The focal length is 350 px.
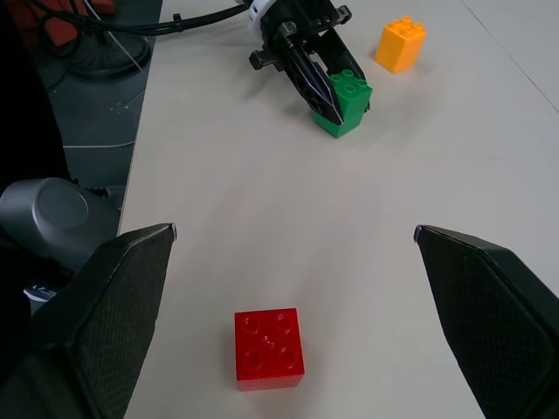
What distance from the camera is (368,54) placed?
0.354 meters

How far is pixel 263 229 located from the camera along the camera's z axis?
9.17 inches

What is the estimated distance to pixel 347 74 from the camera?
273mm

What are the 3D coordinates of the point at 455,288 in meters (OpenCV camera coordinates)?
(0.042, 0.018, 0.080)

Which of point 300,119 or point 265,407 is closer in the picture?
point 265,407

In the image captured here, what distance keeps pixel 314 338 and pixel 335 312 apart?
1.9 cm

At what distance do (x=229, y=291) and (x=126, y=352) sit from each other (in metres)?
0.140

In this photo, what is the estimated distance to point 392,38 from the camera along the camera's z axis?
12.51 inches

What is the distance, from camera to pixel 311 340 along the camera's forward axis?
191mm

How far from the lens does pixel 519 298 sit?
61mm

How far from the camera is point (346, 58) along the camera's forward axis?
0.945 feet

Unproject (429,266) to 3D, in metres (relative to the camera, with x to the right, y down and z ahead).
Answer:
(0.042, 0.016, 0.094)

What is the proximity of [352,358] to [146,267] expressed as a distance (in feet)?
0.473

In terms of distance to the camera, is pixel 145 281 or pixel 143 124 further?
pixel 143 124

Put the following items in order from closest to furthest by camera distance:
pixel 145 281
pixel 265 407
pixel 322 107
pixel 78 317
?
pixel 78 317
pixel 145 281
pixel 265 407
pixel 322 107

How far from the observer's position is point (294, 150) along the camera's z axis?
276 mm

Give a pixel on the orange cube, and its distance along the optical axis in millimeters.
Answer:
(399,44), 314 millimeters

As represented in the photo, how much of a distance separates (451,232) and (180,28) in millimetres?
351
